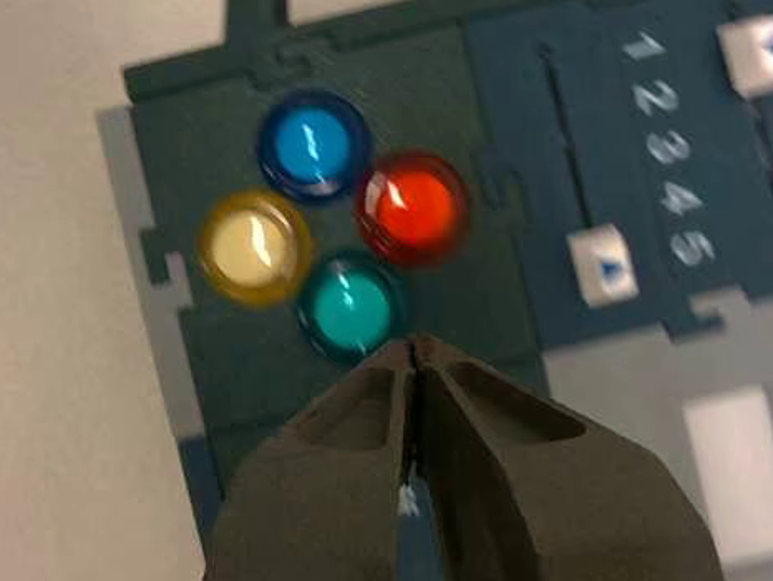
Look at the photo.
(1) Is the red button small enough across to fit a 0.5 inches opening? (Y/N)
Solution: N
(2) How far into the scene is the red button, counting from the camera? Roughly is fine.
Solution: 8 inches
